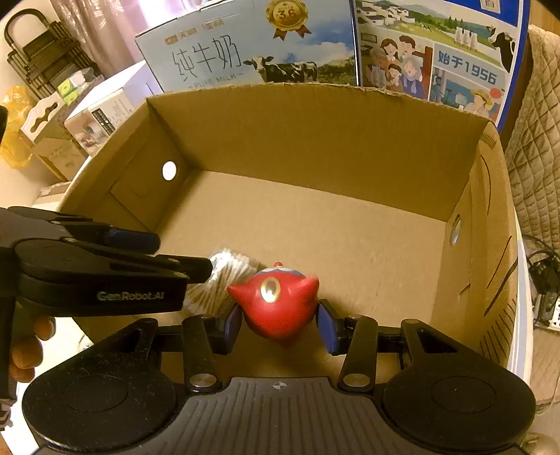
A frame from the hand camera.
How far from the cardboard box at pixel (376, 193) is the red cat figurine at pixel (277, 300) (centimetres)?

17.2

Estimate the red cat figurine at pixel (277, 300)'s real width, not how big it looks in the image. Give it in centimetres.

4.0

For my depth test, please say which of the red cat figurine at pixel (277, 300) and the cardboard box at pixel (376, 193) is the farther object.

cardboard box

